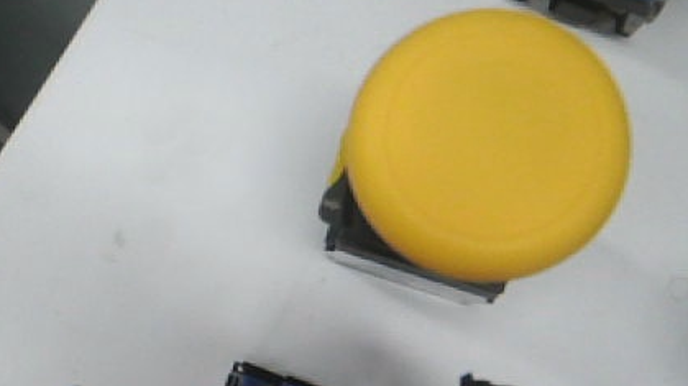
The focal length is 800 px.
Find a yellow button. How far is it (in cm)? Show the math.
Location: (486, 153)
Edge pixels: (362, 208), (613, 82)
Size in the image = sqrt((613 - 362)^2 + (208 - 82)^2) = 281 px
Real size ≈ 3.8 cm
Depth = focal length * real size / size in the image = 800 * 3.8 / 281 = 10.8 cm
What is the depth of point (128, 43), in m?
0.192
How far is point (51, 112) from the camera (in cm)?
19.1
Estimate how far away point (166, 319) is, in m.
0.184
